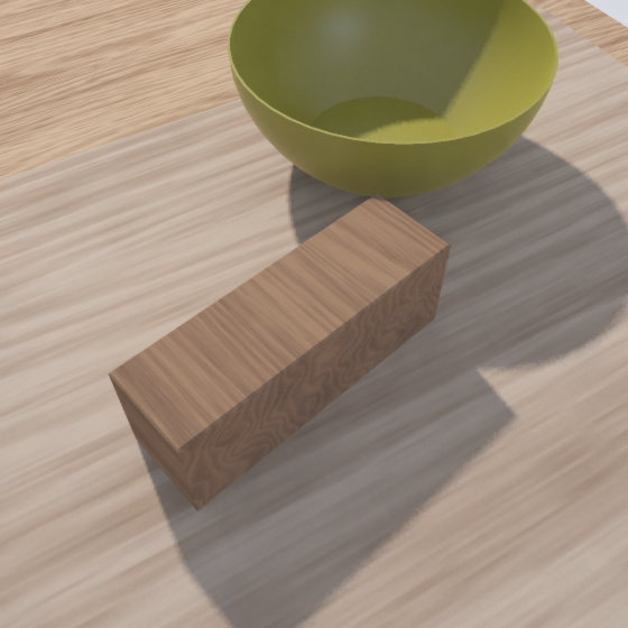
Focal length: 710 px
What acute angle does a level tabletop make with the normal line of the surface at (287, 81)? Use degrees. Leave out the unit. 38
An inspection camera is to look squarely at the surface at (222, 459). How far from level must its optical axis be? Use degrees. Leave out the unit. 0
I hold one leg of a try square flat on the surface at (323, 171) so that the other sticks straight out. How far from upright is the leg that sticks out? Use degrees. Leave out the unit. 64
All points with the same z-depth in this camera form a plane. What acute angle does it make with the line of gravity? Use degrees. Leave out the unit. 53
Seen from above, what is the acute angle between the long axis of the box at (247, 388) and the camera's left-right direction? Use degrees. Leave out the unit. 43
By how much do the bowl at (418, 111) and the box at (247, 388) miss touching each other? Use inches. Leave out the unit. 0.5
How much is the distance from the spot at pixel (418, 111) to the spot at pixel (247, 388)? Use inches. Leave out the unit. 9.1
